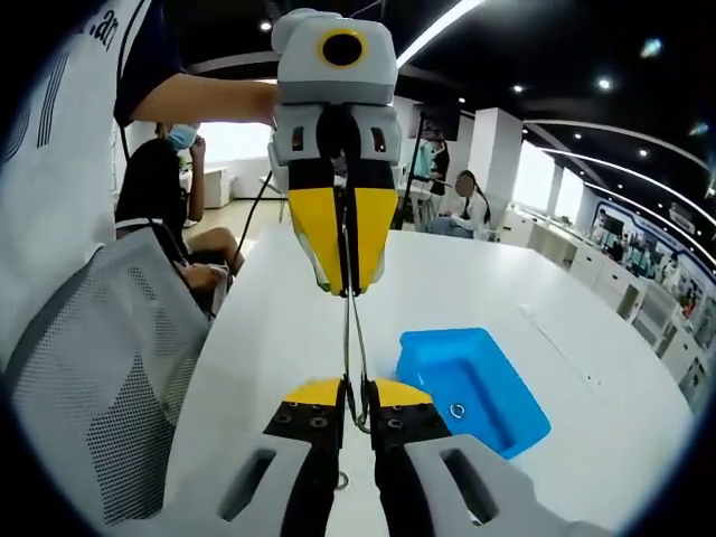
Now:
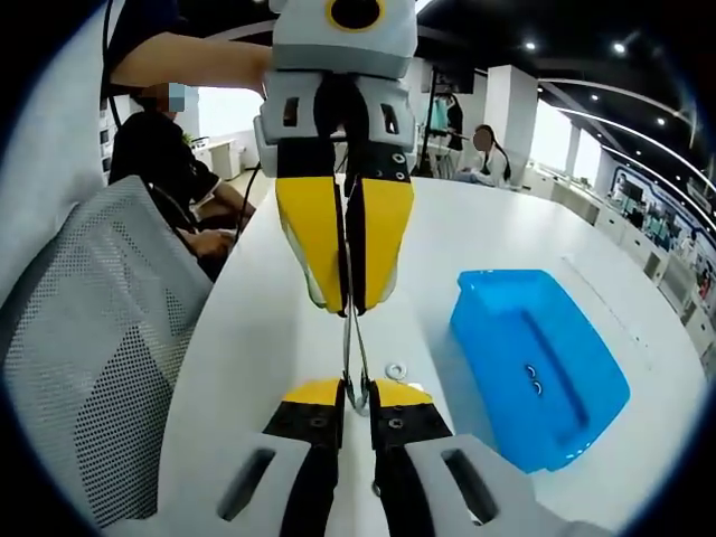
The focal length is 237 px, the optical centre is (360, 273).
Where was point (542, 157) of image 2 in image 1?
[523, 198]
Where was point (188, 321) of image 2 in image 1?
[190, 354]
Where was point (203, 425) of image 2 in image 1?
[205, 433]
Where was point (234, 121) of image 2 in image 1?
[230, 150]
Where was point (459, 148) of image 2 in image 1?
[441, 193]
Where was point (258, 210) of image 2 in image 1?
[247, 259]
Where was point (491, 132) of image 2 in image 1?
[473, 178]
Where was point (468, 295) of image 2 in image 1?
[408, 353]
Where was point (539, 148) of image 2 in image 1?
[522, 189]
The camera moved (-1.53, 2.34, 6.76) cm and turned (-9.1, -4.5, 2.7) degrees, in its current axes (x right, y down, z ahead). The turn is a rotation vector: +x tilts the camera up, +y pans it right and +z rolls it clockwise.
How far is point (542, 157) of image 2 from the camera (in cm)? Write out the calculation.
Same point in image 1: (523, 198)
Lens distortion: too large to triangulate
Depth: about 327.2 cm
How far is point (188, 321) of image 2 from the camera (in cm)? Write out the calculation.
Same point in image 1: (190, 354)
Lens distortion: too large to triangulate
Depth: about 19.6 cm
